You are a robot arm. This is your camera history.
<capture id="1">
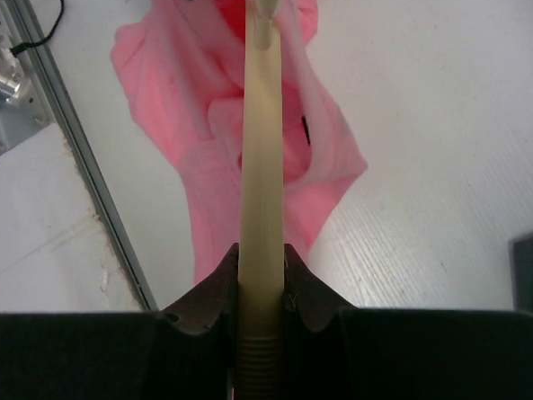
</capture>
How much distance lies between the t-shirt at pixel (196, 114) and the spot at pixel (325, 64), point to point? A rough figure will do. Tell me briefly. Approximately 14 cm.
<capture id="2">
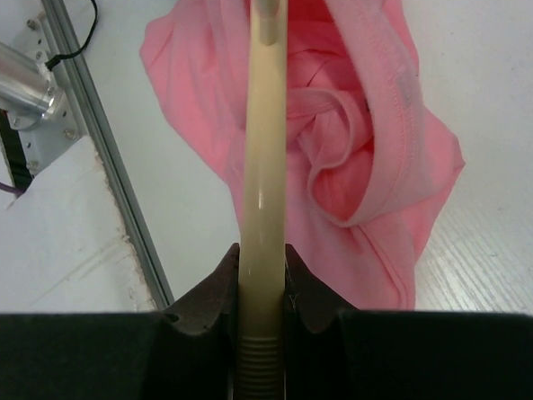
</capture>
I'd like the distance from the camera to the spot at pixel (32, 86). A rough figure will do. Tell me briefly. 38 cm, roughly.
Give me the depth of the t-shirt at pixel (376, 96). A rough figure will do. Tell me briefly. Depth: 17 cm.
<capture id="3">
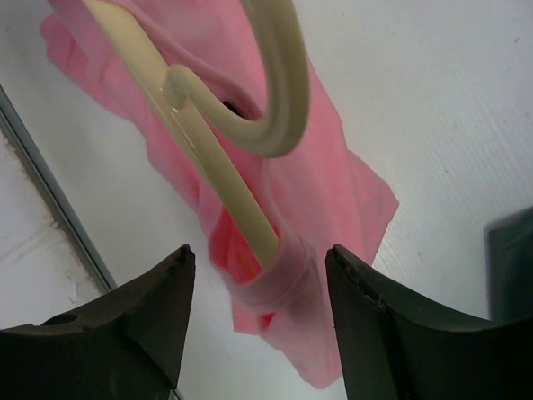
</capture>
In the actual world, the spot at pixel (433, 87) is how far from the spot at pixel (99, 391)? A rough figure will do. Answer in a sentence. They're about 35 cm apart.
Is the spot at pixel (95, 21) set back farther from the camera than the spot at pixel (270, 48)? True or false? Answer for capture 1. true
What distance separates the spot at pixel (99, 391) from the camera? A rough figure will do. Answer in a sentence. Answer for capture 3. The depth is 6 cm.
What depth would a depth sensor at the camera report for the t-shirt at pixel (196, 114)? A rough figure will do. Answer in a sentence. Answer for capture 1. The camera is 36 cm from the t-shirt at pixel (196, 114).
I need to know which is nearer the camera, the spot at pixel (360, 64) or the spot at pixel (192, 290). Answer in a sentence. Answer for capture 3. That's the spot at pixel (192, 290).
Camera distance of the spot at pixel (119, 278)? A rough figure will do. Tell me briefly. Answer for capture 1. 38 cm from the camera.
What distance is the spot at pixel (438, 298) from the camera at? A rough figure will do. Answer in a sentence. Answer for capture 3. That's 33 cm.
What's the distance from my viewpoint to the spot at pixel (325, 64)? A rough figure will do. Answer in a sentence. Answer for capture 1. The camera is 37 cm from the spot at pixel (325, 64).
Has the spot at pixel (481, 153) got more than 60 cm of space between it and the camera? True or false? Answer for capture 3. false
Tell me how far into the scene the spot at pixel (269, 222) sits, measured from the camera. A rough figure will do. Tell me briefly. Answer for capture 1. 10 cm from the camera.
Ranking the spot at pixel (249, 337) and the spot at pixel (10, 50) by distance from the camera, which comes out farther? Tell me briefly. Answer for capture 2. The spot at pixel (10, 50).
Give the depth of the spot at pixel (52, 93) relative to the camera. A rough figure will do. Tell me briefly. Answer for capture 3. Depth: 35 cm.
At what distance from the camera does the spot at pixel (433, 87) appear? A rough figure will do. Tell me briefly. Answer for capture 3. Maybe 32 cm.
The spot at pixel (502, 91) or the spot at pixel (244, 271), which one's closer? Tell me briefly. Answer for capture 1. The spot at pixel (244, 271), by the look of it.
